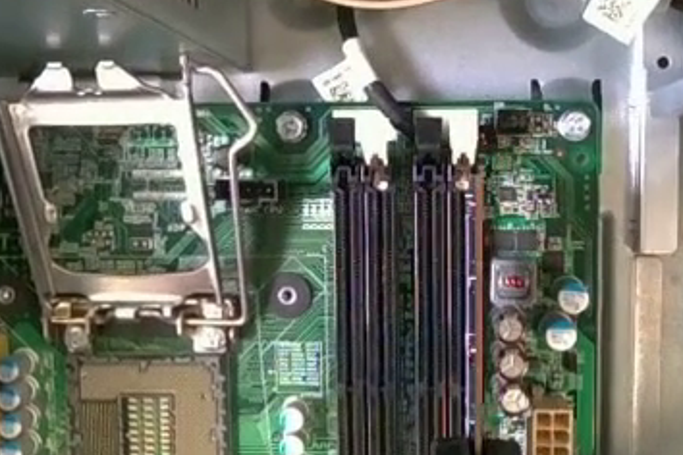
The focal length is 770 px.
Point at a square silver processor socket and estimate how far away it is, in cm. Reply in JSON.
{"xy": [149, 428], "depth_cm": 20.0}
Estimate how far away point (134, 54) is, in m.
0.163
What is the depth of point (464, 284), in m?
0.190
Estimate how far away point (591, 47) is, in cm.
20.2
